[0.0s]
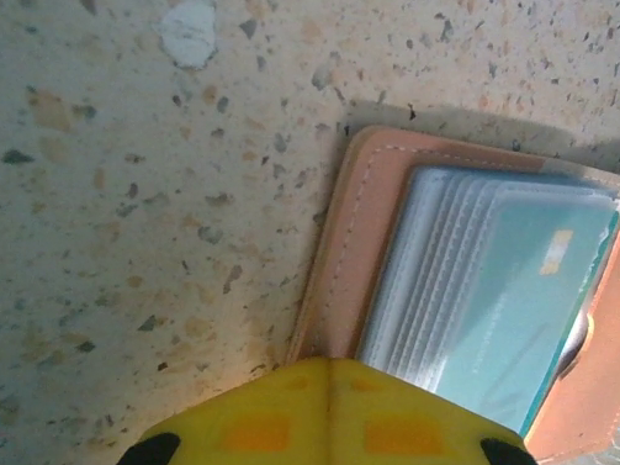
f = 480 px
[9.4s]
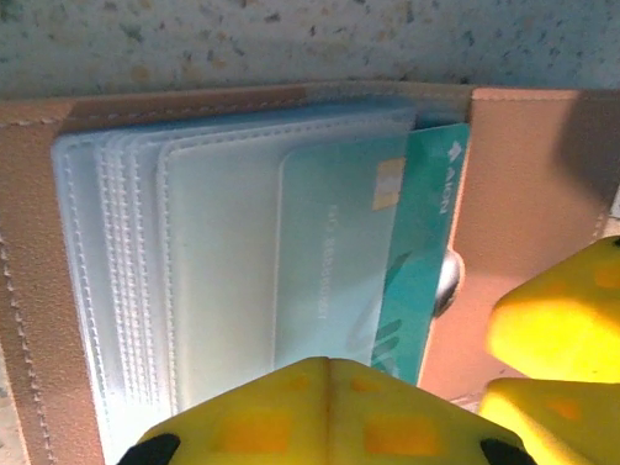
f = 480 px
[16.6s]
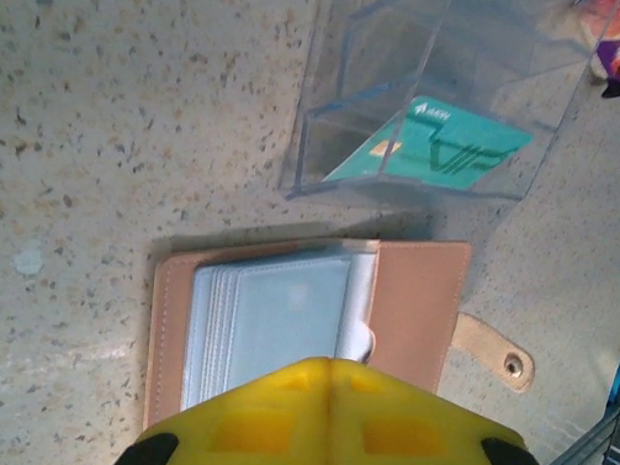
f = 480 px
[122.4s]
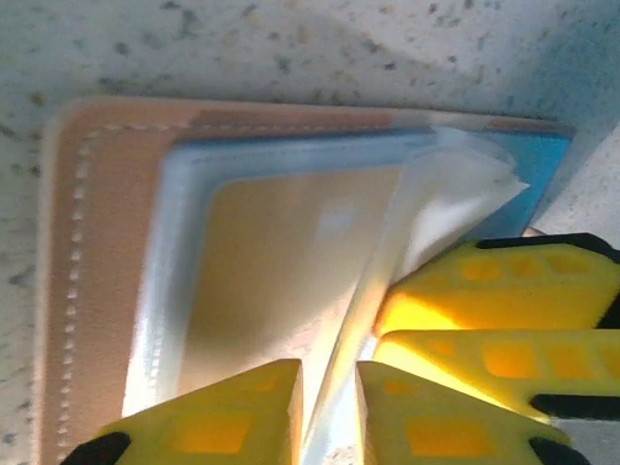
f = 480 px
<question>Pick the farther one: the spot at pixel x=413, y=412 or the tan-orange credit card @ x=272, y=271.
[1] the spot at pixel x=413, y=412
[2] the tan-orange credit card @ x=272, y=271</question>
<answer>2</answer>
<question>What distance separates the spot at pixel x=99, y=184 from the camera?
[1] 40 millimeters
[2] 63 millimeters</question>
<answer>2</answer>
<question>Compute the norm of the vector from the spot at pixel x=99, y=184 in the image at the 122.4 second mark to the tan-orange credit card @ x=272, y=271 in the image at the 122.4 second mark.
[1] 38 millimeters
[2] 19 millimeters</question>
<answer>1</answer>
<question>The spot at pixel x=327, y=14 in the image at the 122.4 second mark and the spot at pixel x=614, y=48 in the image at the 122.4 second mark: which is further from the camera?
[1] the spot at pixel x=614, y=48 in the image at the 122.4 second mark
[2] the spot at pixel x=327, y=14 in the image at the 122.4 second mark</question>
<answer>1</answer>
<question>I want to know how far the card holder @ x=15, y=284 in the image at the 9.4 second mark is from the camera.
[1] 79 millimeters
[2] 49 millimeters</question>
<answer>1</answer>
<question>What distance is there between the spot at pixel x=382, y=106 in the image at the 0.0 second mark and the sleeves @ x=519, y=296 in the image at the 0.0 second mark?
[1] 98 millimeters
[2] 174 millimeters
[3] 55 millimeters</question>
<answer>3</answer>
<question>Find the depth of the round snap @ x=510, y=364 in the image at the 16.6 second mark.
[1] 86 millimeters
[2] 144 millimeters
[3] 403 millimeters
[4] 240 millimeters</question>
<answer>4</answer>
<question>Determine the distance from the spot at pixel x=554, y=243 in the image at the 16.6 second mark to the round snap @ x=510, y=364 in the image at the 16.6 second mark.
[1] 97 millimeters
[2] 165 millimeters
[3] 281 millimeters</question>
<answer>2</answer>
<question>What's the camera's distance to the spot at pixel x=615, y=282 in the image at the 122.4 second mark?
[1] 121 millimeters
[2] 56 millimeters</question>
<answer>1</answer>
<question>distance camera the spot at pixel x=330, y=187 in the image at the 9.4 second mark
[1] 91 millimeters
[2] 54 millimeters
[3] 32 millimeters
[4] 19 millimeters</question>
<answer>1</answer>
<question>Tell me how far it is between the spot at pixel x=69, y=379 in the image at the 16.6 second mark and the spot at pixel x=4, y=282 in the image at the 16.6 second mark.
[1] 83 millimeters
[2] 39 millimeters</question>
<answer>2</answer>
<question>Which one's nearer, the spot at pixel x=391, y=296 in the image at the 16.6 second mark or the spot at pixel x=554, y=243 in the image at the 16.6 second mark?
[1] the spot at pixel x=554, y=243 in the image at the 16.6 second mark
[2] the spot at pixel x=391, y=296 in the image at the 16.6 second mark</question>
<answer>2</answer>
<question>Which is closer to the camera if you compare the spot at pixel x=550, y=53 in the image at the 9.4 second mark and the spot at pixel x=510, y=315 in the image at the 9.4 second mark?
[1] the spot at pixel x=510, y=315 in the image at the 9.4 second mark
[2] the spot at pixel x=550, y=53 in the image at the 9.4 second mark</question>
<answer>1</answer>
